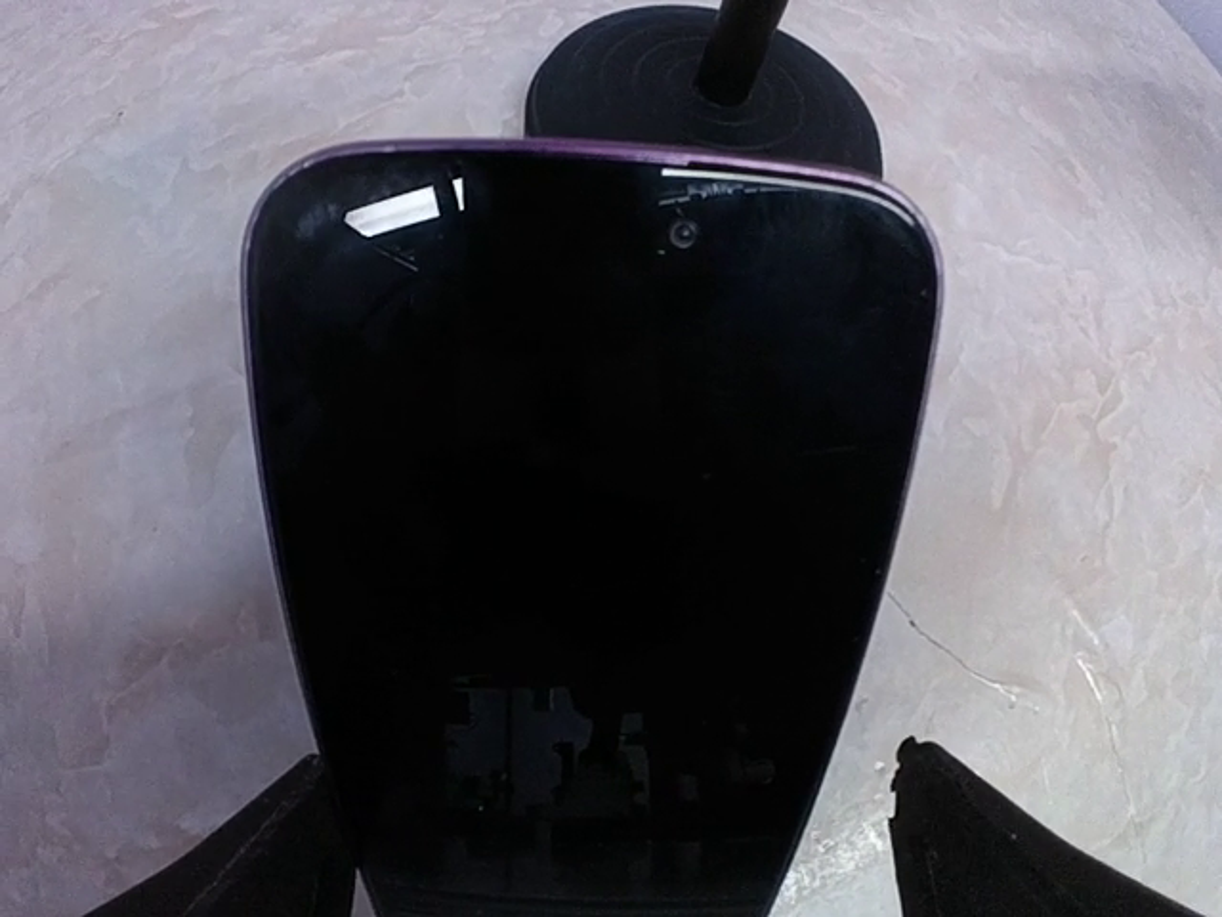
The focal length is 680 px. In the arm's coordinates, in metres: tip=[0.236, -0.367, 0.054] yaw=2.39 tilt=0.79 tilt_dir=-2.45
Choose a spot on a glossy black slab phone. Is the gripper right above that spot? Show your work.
Glossy black slab phone: at (587, 396)
Where the gripper would land: (621, 793)
Gap right in the image ≈ -0.008 m
Gap up in the image ≈ 0.044 m
Image right, in the arm's axes = (cos(yaw), sin(yaw)) = (cos(2.39), sin(2.39)) = (-0.731, 0.683)
Image up, in the arm's axes = (-sin(yaw), cos(yaw)) = (-0.683, -0.731)
Move = gap right · image right + gap up · image up = -0.008 · (-0.731, 0.683) + 0.044 · (-0.683, -0.731) = (-0.024, -0.038) m
Target = tip + move = (0.236, -0.367) + (-0.024, -0.038) = (0.212, -0.405) m
Length of the move = √((-0.024)² + (-0.038)²) = 0.045 m
Lined up (within 0.02 m)? 0.045 ≥ 0.02, so no
